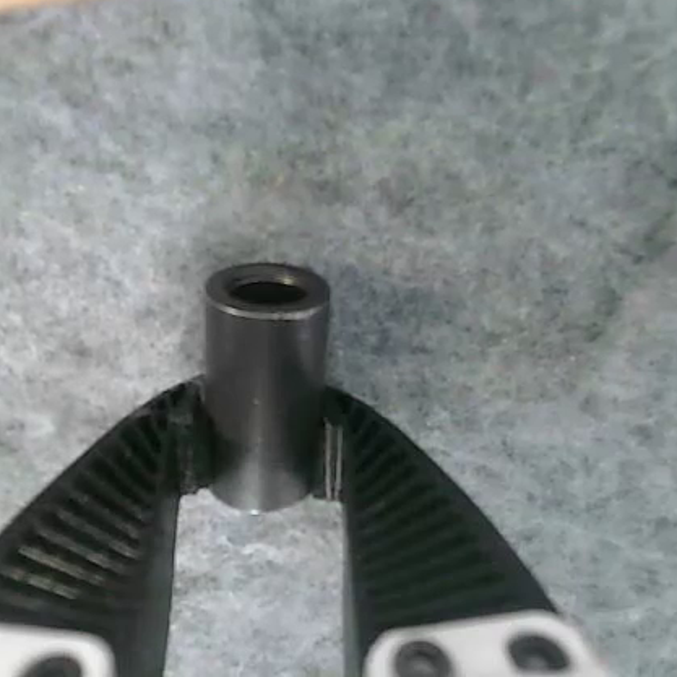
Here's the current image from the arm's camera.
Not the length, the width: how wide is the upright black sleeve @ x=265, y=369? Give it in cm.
Somewhere near 1.8 cm.
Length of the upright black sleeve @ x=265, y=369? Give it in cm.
Approximately 3.8 cm.
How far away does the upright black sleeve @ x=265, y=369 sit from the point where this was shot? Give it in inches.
4.0 in from the camera.
